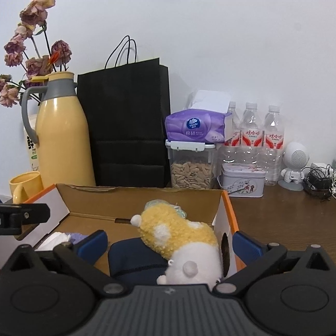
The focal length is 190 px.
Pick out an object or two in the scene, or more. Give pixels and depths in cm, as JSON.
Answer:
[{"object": "tin", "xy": [244, 181], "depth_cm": 41.6}, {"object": "nut jar", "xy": [192, 168], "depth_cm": 43.2}, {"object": "yellow-and-white plush toy", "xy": [177, 233], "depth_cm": 20.3}]

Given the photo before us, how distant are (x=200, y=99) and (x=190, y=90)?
0.078 metres

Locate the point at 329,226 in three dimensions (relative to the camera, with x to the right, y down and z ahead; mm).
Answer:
(331, 109, 275)

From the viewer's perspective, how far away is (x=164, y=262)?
20.3 centimetres

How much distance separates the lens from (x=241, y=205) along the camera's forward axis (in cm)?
39.2

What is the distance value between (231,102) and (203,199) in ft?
0.950

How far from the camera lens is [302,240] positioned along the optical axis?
0.829ft

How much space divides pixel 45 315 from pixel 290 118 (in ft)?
2.017

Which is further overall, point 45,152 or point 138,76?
point 138,76

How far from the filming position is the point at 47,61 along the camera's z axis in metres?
0.373

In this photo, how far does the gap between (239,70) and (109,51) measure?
39.8 cm

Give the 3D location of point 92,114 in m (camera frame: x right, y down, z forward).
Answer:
(-0.202, -0.149, 0.481)

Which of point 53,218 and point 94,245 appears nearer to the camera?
point 94,245

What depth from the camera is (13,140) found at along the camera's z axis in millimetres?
698

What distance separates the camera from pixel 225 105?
425 millimetres

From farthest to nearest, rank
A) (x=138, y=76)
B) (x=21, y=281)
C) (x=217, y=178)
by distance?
(x=217, y=178) → (x=138, y=76) → (x=21, y=281)

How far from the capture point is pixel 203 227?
21.6 cm

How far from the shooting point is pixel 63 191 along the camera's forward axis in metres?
0.344
